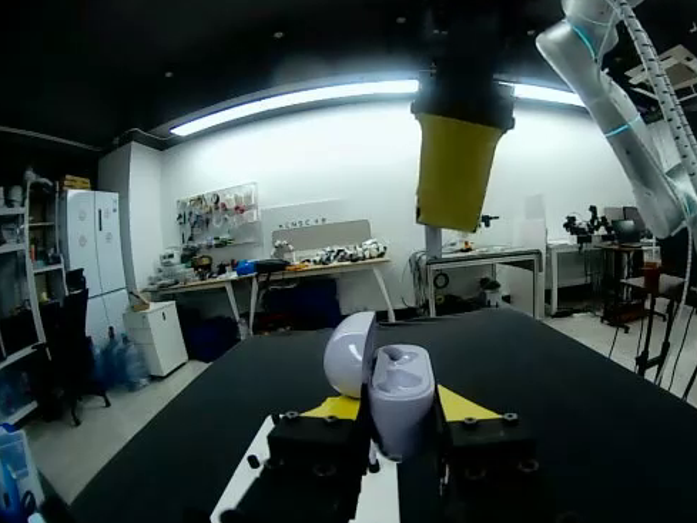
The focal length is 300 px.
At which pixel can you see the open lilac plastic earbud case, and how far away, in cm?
(399, 376), 10.1 cm

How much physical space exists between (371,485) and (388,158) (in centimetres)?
314.8

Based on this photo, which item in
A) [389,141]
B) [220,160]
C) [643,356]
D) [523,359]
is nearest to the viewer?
[523,359]

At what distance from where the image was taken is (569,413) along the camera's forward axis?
0.234 meters

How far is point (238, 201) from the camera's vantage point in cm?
322.5

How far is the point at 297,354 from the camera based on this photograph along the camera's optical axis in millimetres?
575

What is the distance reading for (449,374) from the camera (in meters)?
0.404

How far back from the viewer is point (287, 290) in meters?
2.851

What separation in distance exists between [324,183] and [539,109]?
272.0 cm

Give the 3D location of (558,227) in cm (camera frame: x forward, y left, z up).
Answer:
(276.6, -231.6, 42.0)

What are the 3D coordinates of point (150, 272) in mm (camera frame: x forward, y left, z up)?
(3082, 2435, -99)

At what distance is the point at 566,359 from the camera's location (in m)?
0.353

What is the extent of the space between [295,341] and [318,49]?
3.127 meters

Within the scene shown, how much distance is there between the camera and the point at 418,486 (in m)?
0.200

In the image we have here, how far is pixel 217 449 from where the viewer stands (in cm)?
27.8

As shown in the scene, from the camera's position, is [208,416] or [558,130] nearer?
[208,416]

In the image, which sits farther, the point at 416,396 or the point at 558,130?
the point at 558,130

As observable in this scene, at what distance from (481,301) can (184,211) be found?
11.870 feet
